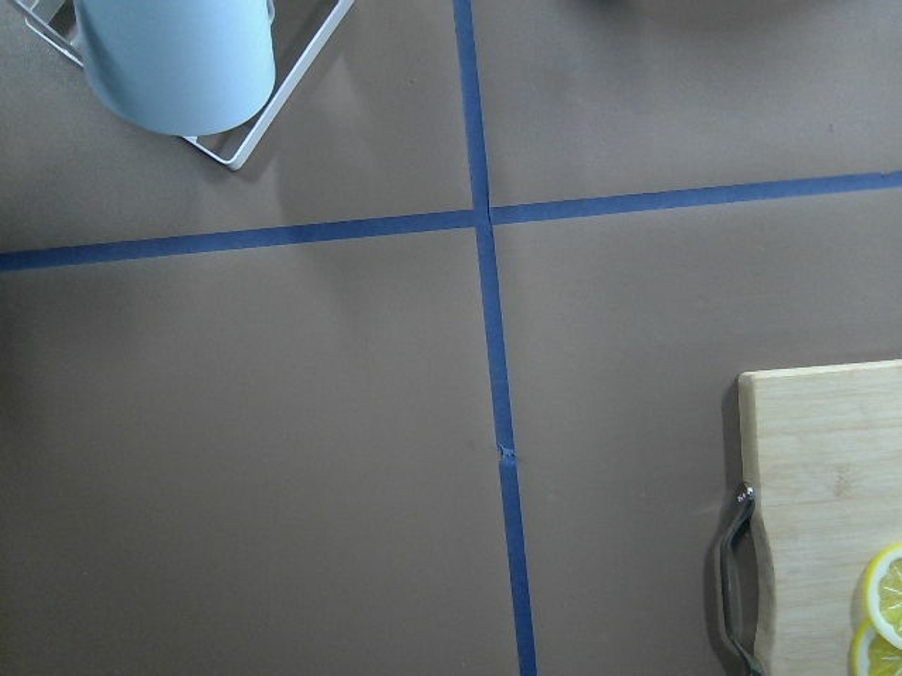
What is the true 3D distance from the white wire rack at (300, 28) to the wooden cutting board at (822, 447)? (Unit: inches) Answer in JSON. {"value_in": 14.5}
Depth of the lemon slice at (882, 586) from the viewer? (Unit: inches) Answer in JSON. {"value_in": 14.1}
